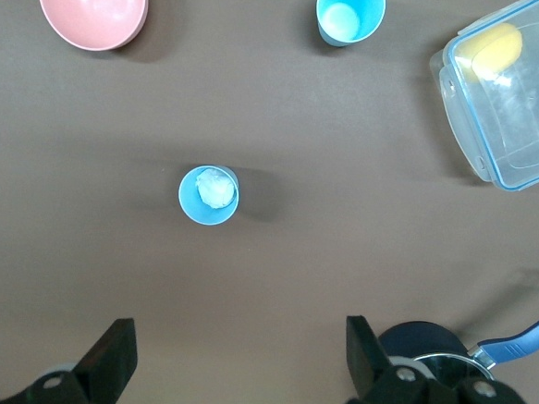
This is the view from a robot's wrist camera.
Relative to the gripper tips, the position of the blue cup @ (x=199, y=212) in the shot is higher.
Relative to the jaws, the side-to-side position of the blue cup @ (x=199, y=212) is 7.7 cm left.
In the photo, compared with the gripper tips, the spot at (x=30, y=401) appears lower.
